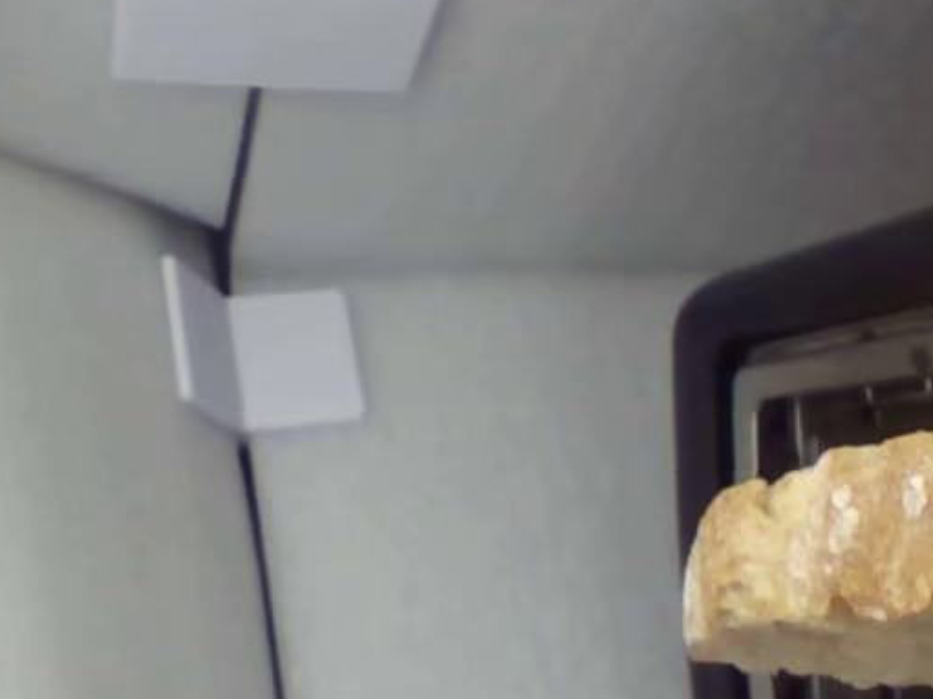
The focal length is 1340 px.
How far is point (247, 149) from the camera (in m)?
0.60
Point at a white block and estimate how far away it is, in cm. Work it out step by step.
Location: (238, 11)
Endpoints: (115, 5), (429, 28)
Size in pixels = √((429 − 115)² + (28 − 5)²) = 315 px
True size ≈ 12.2 cm
Depth = focal length × true size ÷ size in pixels = 1340 × 12.2 ÷ 315 = 51.9 cm
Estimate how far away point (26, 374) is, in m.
0.54
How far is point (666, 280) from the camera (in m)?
0.72
